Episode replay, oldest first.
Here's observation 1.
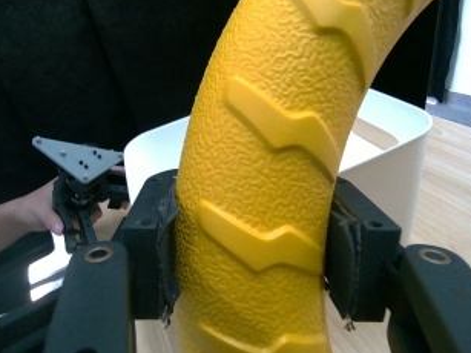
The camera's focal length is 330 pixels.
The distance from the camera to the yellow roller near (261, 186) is 7.4 cm.
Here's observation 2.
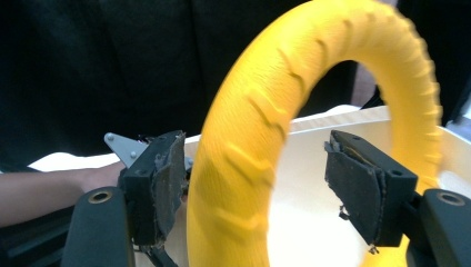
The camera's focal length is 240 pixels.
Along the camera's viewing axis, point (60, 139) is 130.3 cm out.
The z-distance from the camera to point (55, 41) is 100.8 cm.
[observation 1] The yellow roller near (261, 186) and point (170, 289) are 3.3 cm apart.
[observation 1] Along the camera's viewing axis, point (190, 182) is 8.0 cm out.
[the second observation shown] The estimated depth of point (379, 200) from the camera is 7.3 cm.
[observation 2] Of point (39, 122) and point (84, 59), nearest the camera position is point (84, 59).
